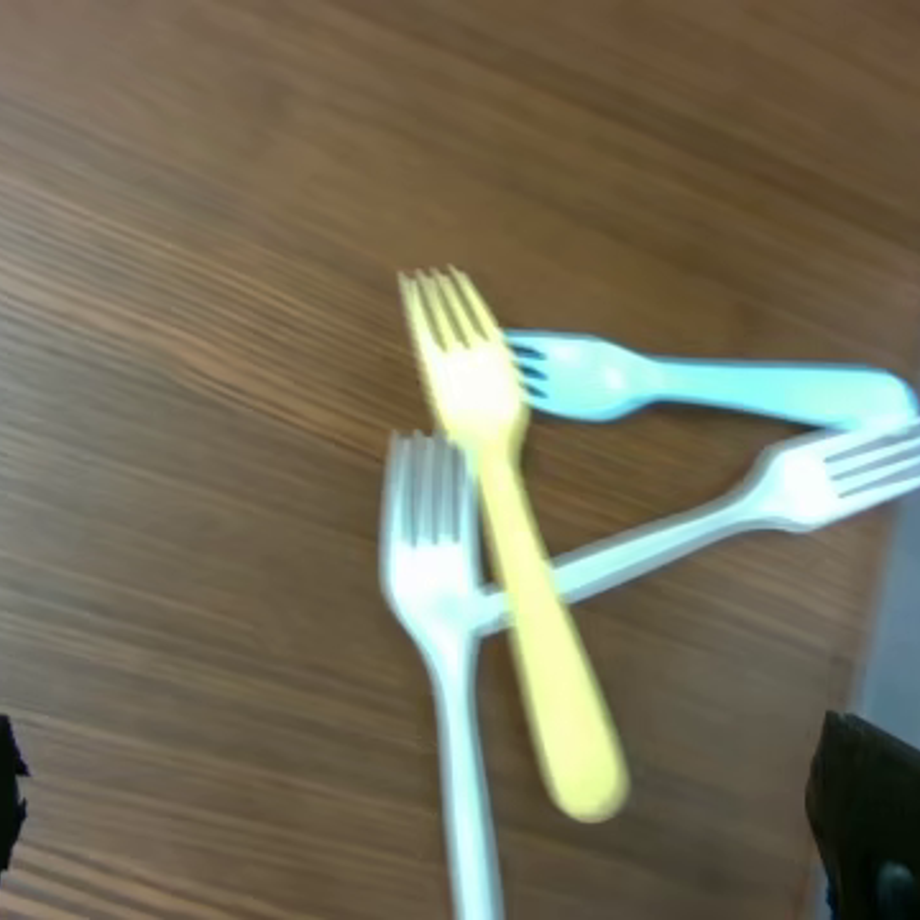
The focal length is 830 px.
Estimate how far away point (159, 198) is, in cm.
24.0
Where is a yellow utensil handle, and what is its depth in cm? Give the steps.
Pixel: (573, 729)
Edge pixels: (480, 459), (600, 817)
Size in pixels = √((600 - 480)² + (817 - 459)²) = 378 px
Actual size ≈ 10.4 cm
Depth = focal length × actual size / size in pixels = 830 × 10.4 / 378 = 22.8 cm
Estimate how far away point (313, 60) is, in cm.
26.0
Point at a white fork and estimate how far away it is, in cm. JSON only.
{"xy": [430, 512], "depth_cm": 23.8}
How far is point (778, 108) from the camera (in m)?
0.301
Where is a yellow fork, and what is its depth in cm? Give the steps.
Pixel: (471, 374)
Edge pixels: (438, 271), (603, 820)
Size in pixels = √((603 - 438)² + (820 - 271)²) = 573 px
Actual size ≈ 16.4 cm
Depth = focal length × actual size / size in pixels = 830 × 16.4 / 573 = 23.8 cm
